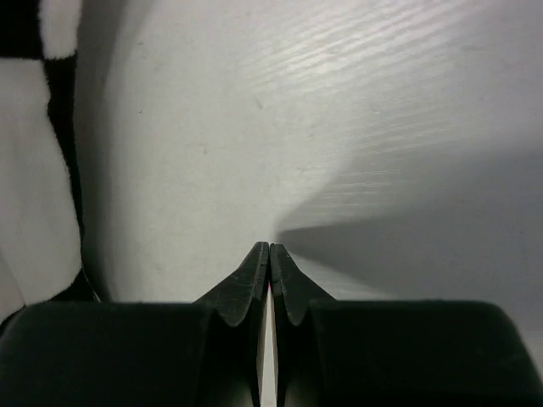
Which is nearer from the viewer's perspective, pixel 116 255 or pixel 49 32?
pixel 49 32

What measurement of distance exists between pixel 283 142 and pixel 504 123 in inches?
2.80

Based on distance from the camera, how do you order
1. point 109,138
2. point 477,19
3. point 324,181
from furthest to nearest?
point 109,138, point 324,181, point 477,19

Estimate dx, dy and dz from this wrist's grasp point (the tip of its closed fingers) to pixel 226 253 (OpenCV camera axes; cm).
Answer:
(-2.0, 0.8, 2.5)

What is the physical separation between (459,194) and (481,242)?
1.8 centimetres

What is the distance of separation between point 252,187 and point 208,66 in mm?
53

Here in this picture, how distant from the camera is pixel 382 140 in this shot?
111 mm

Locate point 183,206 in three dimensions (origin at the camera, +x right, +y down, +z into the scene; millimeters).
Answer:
(-46, 2, 177)

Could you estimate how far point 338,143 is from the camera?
119 mm

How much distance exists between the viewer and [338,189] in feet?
0.414

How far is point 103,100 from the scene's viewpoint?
0.579 ft

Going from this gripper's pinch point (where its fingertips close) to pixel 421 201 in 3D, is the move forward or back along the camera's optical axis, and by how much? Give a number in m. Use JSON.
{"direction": "back", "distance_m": 0.037}

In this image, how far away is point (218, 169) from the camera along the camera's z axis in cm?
15.4

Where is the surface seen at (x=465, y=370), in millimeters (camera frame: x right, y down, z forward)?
(18, 15, 30)

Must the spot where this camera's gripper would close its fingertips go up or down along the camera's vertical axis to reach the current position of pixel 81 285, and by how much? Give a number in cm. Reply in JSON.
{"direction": "down", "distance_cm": 4.4}

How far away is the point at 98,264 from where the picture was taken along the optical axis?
255mm

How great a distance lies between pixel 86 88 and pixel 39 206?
0.071 meters

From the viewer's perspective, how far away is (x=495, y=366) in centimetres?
3.0

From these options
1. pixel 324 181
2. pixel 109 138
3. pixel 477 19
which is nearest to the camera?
pixel 477 19

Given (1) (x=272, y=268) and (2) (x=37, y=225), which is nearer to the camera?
(1) (x=272, y=268)

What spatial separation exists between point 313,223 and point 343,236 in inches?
0.52

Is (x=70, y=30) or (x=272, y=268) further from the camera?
(x=70, y=30)

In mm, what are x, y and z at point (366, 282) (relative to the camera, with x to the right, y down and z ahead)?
(40, 33, 136)

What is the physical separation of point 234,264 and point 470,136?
0.394ft

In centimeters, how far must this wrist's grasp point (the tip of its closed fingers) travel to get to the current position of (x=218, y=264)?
4.3

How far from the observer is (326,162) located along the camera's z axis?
12.4 centimetres

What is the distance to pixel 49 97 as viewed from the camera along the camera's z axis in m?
0.168
